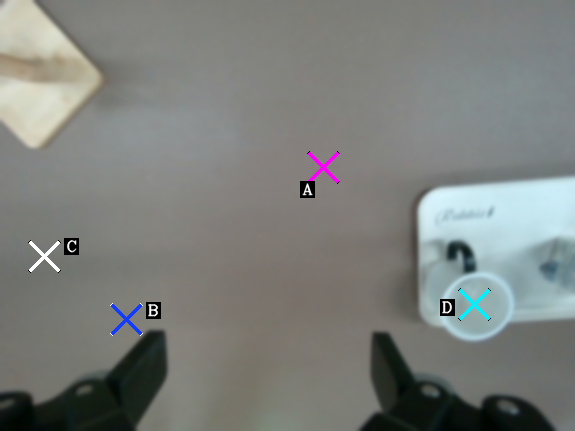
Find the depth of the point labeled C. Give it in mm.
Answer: 568mm.
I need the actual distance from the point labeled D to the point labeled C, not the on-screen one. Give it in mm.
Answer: 695mm.
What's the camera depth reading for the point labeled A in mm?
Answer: 523mm.
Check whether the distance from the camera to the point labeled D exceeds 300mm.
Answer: Yes.
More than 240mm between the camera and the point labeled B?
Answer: Yes.
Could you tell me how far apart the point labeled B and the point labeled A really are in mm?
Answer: 414mm.
